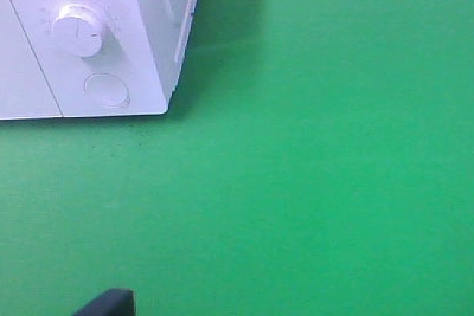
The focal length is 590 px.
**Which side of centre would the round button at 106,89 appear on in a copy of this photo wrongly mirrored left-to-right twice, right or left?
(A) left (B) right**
(A) left

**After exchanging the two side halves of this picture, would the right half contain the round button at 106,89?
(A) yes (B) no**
(A) yes

